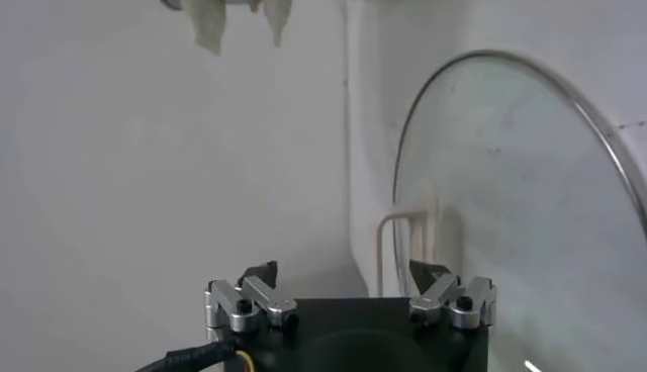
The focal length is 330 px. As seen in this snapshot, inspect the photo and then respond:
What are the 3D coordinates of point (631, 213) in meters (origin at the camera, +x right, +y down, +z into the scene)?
(0.120, 0.010, 0.129)

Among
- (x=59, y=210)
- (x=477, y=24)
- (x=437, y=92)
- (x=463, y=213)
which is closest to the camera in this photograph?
(x=477, y=24)

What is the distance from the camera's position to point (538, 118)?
171 millimetres

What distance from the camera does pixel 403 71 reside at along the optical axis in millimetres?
346

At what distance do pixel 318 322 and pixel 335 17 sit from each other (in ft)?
1.903

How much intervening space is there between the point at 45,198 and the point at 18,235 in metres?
0.094

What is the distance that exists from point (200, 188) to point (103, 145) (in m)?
0.187

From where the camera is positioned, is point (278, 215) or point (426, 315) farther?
point (278, 215)

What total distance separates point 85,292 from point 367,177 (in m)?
0.626

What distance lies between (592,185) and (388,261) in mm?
317

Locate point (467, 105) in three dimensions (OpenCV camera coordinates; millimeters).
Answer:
(99, -59, 233)

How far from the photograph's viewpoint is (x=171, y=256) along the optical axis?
0.681 metres

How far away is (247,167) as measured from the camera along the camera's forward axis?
0.651 meters

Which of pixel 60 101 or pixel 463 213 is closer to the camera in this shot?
pixel 463 213

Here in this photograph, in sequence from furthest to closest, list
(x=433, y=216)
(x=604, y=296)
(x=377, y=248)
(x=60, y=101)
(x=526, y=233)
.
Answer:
(x=60, y=101)
(x=377, y=248)
(x=433, y=216)
(x=526, y=233)
(x=604, y=296)

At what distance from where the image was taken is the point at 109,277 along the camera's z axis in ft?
2.216

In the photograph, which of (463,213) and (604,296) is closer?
(604,296)

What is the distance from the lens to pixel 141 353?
73.4 cm

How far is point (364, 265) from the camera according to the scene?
579 millimetres

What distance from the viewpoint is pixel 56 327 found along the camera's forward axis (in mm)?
690

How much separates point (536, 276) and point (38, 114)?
2.486 feet

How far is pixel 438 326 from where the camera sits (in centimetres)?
15.4

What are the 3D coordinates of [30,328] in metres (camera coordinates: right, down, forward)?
(-0.613, 0.287, 0.683)
